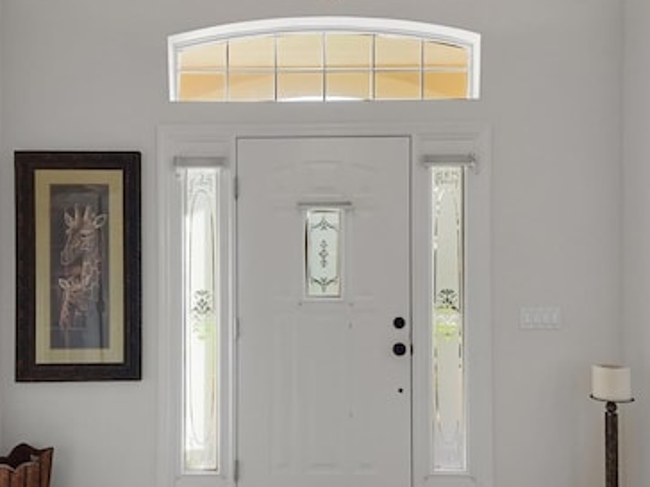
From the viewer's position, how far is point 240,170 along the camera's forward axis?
3.36 meters

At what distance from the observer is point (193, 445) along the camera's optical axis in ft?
10.8

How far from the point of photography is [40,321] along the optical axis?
10.7ft

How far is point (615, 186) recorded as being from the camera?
10.8ft

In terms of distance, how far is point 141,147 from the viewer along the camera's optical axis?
3361 millimetres

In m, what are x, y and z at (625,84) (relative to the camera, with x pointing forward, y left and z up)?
(3.31, -1.61, 0.84)

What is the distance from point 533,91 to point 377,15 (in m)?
0.94

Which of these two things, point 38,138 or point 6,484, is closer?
point 6,484

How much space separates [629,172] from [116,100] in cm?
277

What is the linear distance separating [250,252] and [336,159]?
688 millimetres

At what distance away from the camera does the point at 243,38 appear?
3541 millimetres

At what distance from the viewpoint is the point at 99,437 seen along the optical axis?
3.24 meters

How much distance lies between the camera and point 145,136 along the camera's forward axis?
3.37 metres

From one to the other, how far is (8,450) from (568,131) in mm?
3493

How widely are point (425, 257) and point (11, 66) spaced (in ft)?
8.10

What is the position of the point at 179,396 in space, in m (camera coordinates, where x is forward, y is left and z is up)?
(3.27, 0.79, -0.84)

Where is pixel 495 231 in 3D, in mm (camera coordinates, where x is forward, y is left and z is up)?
(3287, -920, 63)

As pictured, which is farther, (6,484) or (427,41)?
(427,41)

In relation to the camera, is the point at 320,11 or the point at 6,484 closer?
the point at 6,484

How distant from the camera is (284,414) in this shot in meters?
3.27

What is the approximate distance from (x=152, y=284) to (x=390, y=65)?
1802mm
